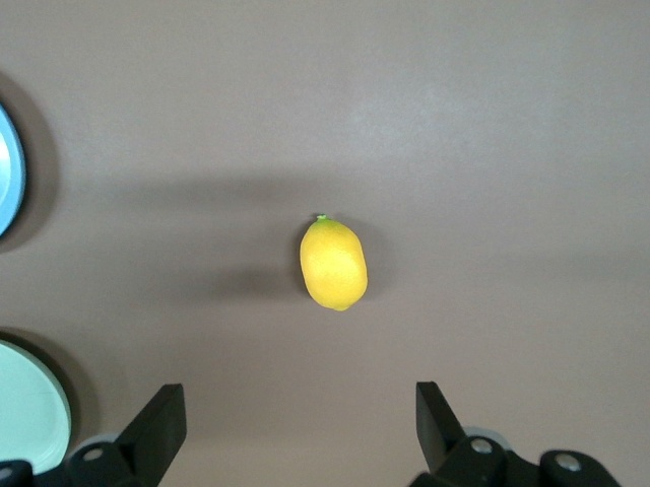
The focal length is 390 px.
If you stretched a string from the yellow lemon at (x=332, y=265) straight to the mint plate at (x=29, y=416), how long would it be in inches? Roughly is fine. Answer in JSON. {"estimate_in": 15}
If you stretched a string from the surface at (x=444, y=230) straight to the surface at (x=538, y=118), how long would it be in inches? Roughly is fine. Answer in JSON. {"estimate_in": 5}
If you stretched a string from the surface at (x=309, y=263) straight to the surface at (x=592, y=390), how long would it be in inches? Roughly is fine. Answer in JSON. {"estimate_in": 14}
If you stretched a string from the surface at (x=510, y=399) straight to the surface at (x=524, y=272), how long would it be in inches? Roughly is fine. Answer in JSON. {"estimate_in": 6}
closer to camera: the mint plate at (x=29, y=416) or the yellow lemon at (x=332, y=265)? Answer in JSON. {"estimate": "yellow lemon"}
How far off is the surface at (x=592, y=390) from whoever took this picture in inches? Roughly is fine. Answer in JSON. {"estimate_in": 17}
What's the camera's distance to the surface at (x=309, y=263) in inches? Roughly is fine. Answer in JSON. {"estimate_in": 14}
